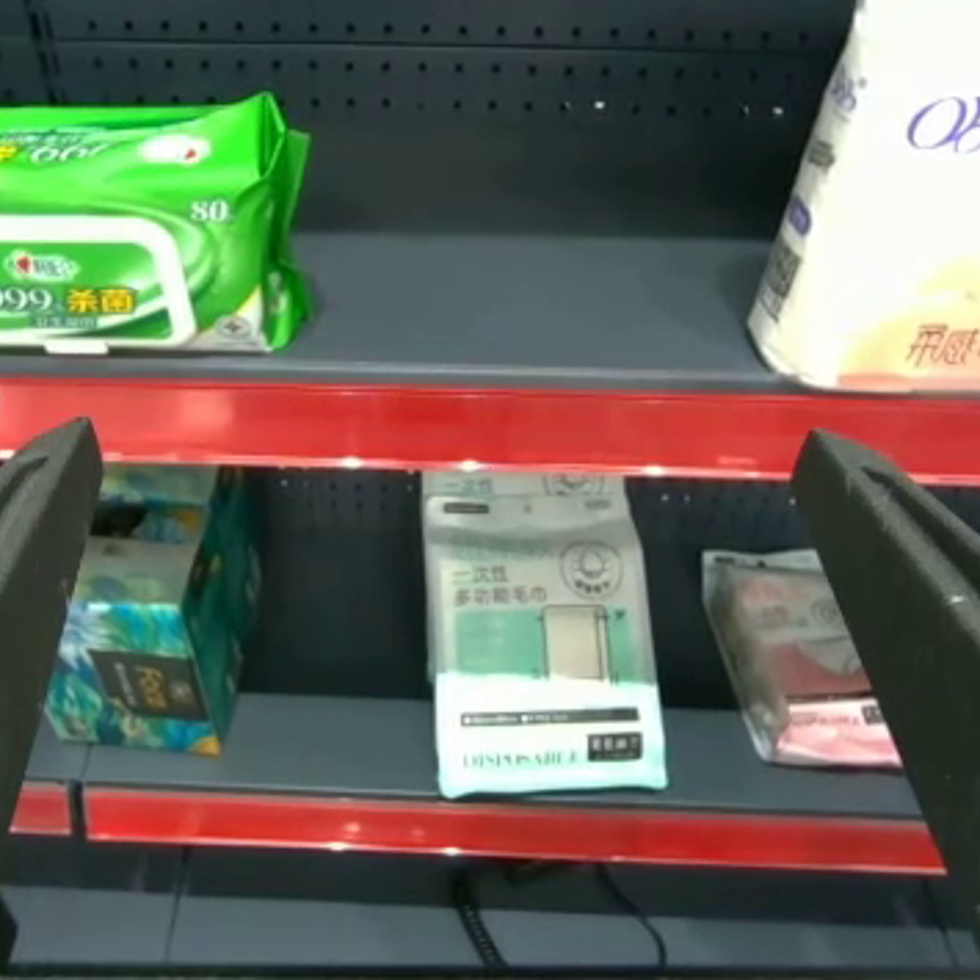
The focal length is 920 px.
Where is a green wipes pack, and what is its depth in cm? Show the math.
Pixel: (64, 230)
Edge pixels: (49, 109), (52, 352)
Apparent span = sqrt((52 - 49)^2 + (352 - 109)^2) = 243 px
Real span: about 10.3 cm
Distance from the camera = focal length * real span / apparent span = 920 * 10.3 / 243 = 39.0 cm
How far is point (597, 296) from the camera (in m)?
0.473
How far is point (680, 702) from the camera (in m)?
0.768
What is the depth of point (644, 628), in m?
0.706
